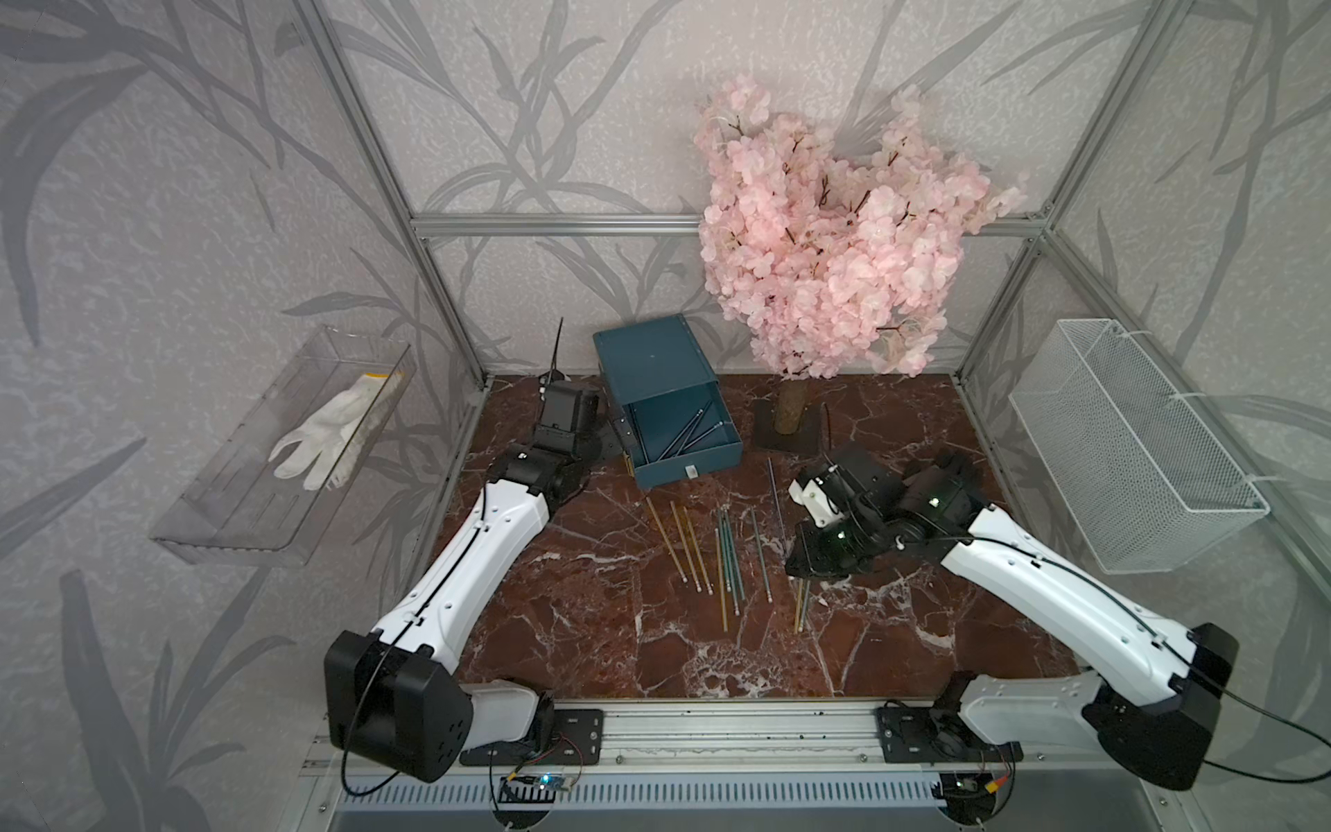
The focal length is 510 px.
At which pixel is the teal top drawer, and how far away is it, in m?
(689, 434), 0.913 m
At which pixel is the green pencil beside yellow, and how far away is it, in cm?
(804, 618), 86.3 cm
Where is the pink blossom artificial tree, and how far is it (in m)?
(825, 263), 0.635 m
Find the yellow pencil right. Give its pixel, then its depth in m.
(802, 586), 0.899 m
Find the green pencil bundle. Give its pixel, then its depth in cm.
(730, 550), 93.7 cm
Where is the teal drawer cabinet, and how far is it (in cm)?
(677, 417), 93.2 cm
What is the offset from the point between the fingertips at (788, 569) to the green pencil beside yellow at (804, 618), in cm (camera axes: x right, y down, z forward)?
5.3, 12.8, 15.4
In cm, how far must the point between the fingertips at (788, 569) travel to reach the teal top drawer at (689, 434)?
30.7
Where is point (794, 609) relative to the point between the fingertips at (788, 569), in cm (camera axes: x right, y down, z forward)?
3.8, 11.7, 16.3
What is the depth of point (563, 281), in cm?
108.0
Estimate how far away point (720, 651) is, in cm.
83.1
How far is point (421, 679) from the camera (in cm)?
38.8
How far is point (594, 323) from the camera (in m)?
1.169
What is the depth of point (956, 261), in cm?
57.7
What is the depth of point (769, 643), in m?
0.837
